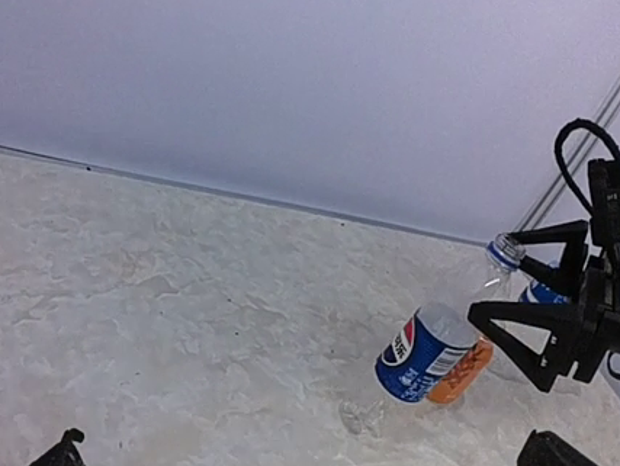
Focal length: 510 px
the spot at pixel [79, 54] further than 100 cm from cam
Answer: No
Depth order question: does the spot at pixel [369, 318] come after the spot at pixel [347, 166] going away from the camera?
Answer: No
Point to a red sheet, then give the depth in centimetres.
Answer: I can't spot any red sheet.
Point to a blue label.
Answer: [420, 356]
